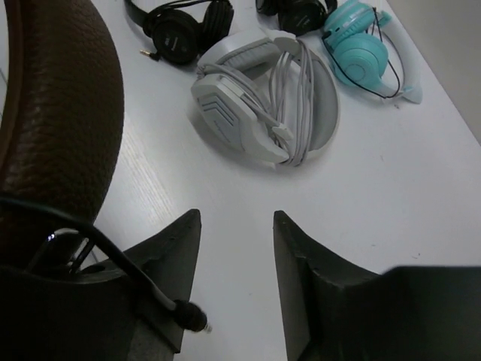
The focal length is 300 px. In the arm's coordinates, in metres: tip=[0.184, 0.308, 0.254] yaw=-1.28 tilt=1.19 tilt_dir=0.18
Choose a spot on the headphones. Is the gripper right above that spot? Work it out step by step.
Headphones: pixel (179, 37)
Going straight down, the gripper lands at: (189, 248)
Error right in the picture ≈ -0.036 m
Error up in the picture ≈ 0.266 m
Picture right, in the arm's axes = (cos(yaw), sin(yaw)) = (cos(-1.28), sin(-1.28)) = (0.287, -0.958)
Picture up, in the arm's axes = (-sin(yaw), cos(yaw)) = (0.958, 0.287)
Move = error right × picture right + error up × picture up = -0.036 × (0.287, -0.958) + 0.266 × (0.958, 0.287) = (0.244, 0.111) m
New position = tip + move = (0.184, 0.308) + (0.244, 0.111) = (0.428, 0.419) m
Length of the move = √(0.244² + 0.111²) = 0.268 m
Lined up (within 0.02 m)? 0.268 ≥ 0.02, so no
